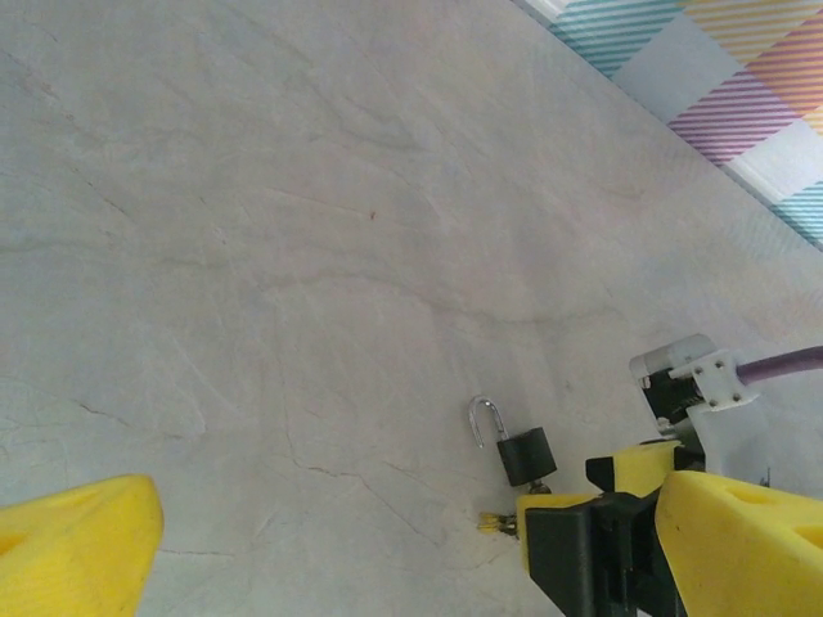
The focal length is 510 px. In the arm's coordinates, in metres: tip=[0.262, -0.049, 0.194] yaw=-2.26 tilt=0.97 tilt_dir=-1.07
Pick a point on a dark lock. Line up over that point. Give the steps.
Dark lock: at (527, 456)
Where the gripper would land: (228, 521)
Offset right in the picture: about 0.167 m
Offset up in the picture: about 0.036 m
Picture right, in the arm's axes = (cos(yaw), sin(yaw)) = (cos(-2.26), sin(-2.26)) = (-0.636, -0.772)
Picture up, in the arm's axes = (-sin(yaw), cos(yaw)) = (0.772, -0.636)
Move = offset right * picture right + offset up * picture up = 0.167 * (-0.636, -0.772) + 0.036 * (0.772, -0.636) = (-0.078, -0.152) m
Target = tip + move = (0.262, -0.049) + (-0.078, -0.152) = (0.184, -0.201) m
Distance to move = sqrt((-0.078)^2 + (-0.152)^2) = 0.171 m
Lined up already (within 0.02 m)? 0.171 >= 0.02, so no
